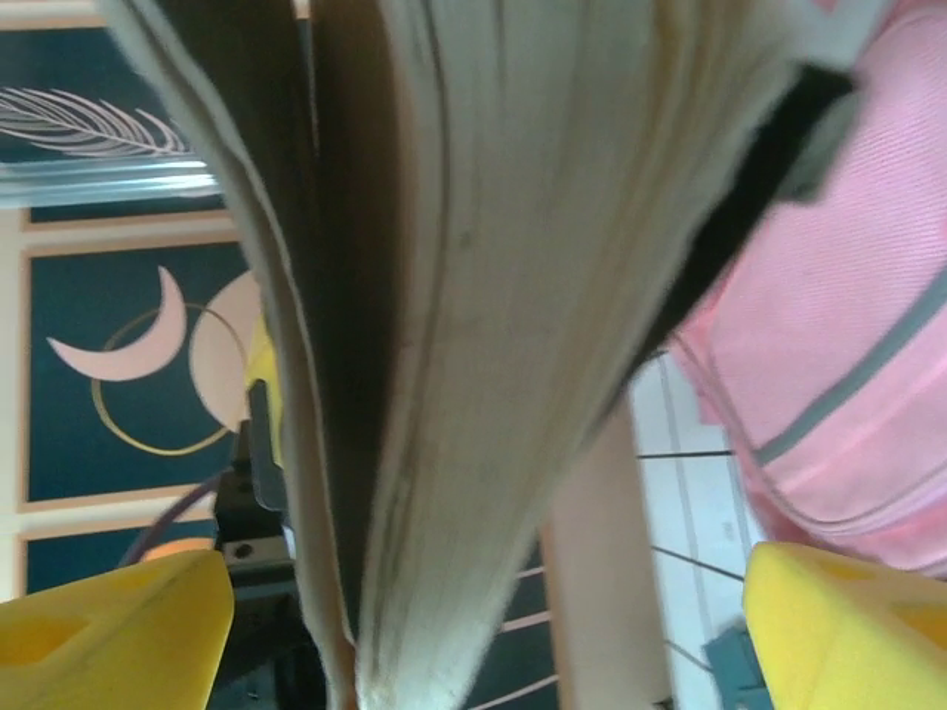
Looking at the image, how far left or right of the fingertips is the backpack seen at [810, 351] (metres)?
About 0.163 metres right.

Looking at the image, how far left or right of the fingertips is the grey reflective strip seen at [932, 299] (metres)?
About 0.166 metres right.

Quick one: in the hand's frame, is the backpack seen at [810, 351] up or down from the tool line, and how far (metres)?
Go 0.051 metres down.

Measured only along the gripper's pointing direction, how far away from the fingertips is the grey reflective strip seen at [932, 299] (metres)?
0.133 metres.

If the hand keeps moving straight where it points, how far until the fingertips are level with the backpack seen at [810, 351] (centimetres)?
Roughly 19.1 centimetres.

